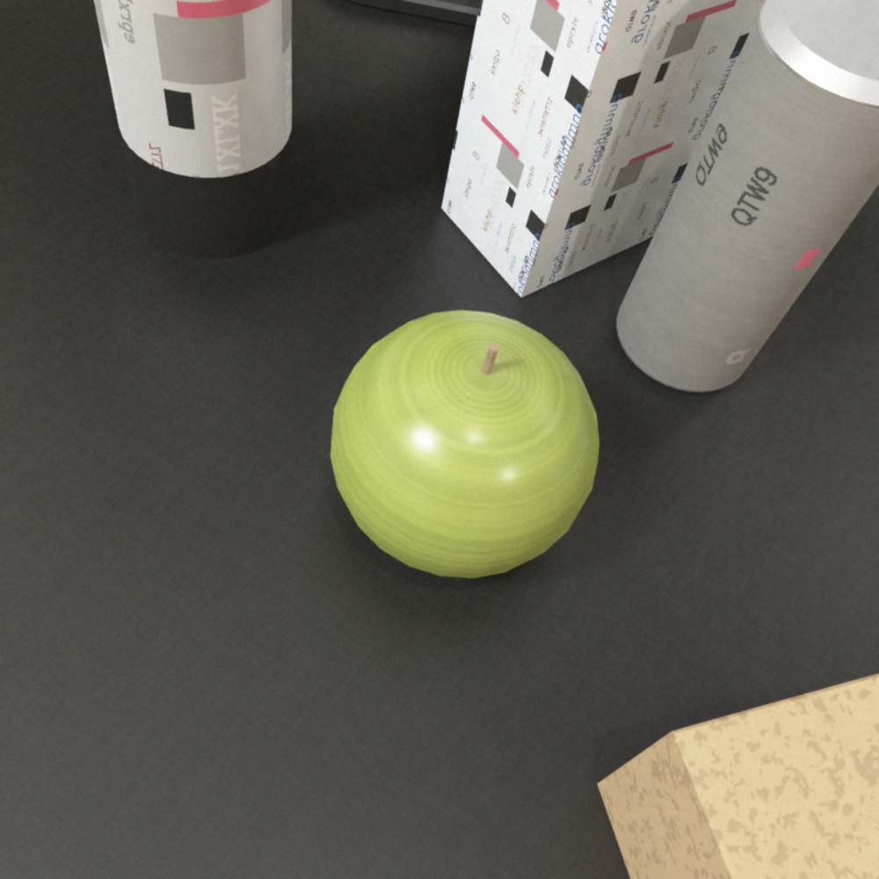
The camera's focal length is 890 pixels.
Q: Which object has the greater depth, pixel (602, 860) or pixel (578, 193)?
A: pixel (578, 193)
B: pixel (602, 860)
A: A
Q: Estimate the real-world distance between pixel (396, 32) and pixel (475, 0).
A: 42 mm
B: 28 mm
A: A
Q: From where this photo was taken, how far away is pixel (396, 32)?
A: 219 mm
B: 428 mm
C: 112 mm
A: B
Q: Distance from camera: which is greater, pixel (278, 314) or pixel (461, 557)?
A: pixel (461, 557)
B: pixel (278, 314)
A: B
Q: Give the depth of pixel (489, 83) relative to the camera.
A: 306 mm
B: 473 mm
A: A
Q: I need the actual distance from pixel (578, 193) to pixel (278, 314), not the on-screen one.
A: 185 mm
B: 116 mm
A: B
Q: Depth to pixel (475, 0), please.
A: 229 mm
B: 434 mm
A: B
